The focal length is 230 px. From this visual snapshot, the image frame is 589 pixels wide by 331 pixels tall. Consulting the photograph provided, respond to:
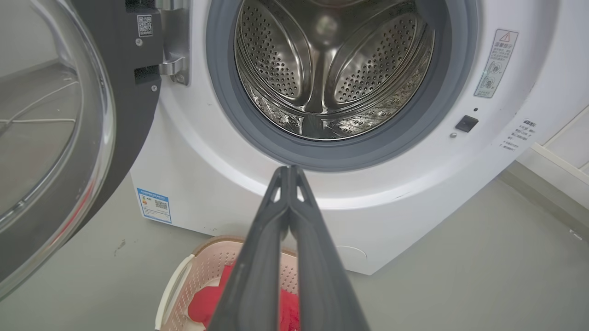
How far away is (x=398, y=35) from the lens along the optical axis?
2.009ft

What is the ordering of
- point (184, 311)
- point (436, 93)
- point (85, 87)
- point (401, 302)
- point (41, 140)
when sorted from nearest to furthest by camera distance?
1. point (85, 87)
2. point (41, 140)
3. point (436, 93)
4. point (184, 311)
5. point (401, 302)

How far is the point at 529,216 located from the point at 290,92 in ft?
4.438

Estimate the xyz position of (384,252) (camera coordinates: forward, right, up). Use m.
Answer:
(0.522, 0.214, -0.216)

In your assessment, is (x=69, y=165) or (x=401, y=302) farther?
(x=401, y=302)

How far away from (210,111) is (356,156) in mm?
250

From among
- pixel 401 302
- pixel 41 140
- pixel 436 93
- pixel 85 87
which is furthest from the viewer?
pixel 401 302

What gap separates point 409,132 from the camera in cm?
34.2

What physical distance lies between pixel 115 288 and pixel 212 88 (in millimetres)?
449

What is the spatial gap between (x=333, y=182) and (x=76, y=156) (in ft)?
1.175

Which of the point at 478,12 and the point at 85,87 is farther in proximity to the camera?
the point at 478,12

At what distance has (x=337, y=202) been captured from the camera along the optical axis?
441mm

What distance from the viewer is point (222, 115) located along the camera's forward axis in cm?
36.0

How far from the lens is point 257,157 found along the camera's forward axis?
0.406 m

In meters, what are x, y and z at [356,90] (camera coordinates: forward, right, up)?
(0.720, 0.203, 0.223)

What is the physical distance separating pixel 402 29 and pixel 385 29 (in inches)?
1.78

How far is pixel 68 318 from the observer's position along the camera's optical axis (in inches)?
15.07

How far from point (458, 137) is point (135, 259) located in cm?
67.0

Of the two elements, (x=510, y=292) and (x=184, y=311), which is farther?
(x=510, y=292)

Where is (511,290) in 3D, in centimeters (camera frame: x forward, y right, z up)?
(71.2, 73.3, -44.1)

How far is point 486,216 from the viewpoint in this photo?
0.986m

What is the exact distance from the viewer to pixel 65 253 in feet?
1.517

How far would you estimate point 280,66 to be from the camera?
68.9 centimetres
